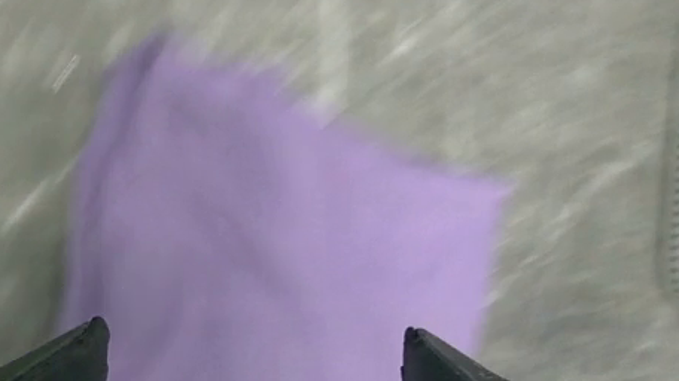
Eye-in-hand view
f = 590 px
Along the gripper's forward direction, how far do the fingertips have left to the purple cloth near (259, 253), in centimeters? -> Approximately 11.8 cm.
